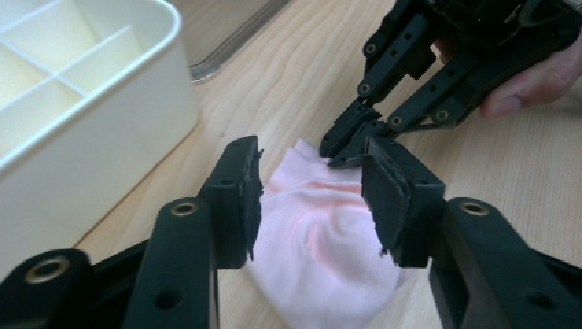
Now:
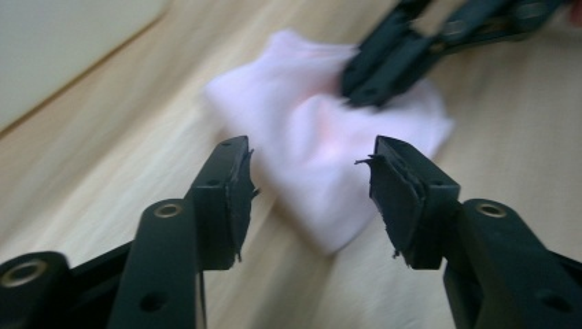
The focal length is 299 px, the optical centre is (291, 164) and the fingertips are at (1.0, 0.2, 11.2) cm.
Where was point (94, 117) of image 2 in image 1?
[146, 221]
